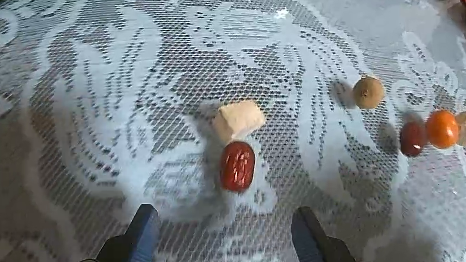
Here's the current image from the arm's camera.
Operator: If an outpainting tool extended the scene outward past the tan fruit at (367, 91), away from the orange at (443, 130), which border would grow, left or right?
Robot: left
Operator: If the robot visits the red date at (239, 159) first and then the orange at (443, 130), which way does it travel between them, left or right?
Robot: right
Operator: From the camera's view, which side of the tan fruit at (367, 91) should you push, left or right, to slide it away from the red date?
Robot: left
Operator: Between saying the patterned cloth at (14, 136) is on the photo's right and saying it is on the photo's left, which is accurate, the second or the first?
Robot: the second
